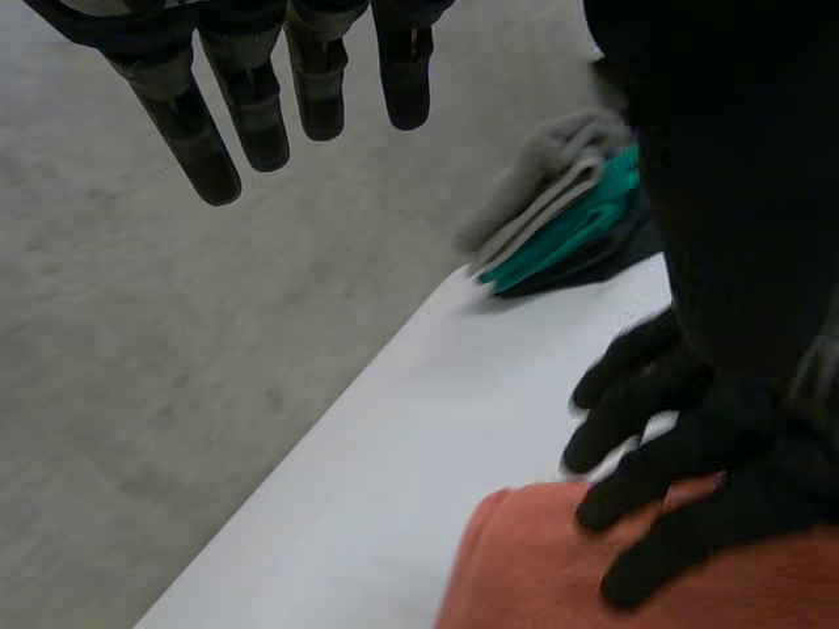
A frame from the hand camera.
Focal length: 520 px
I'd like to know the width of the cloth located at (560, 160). Something like 0.079 m.
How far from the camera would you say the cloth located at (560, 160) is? Maybe 0.537 m.
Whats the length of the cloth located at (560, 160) Looks like 0.234 m.
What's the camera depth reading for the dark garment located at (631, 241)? Looks like 0.558 m.
